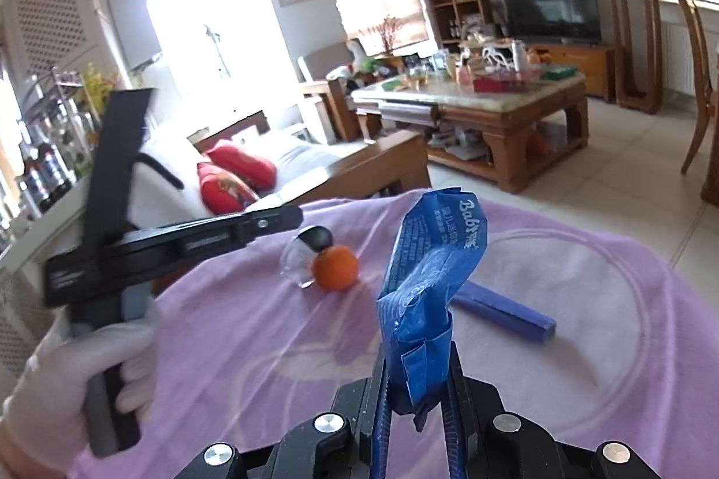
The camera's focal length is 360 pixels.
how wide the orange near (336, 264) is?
Roughly 4 centimetres.
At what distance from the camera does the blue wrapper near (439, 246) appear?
Roughly 10 centimetres.
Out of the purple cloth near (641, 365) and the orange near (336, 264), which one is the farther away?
The orange.
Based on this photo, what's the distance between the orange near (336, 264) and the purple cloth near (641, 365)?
Roughly 23 centimetres.
